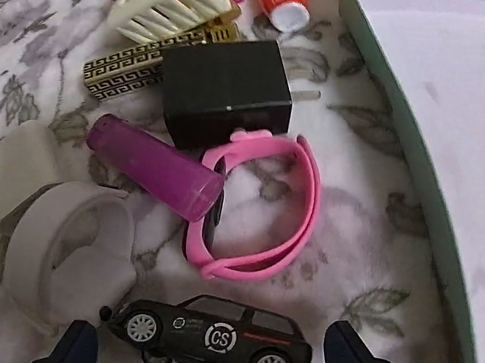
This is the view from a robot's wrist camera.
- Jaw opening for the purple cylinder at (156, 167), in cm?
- ~2 cm
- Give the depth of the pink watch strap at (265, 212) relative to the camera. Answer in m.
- ~0.14 m
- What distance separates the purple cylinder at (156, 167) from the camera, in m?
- ~0.13 m
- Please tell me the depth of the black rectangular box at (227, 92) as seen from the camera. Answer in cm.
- ~13 cm
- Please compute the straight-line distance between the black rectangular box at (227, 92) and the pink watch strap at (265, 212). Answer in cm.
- ~5 cm
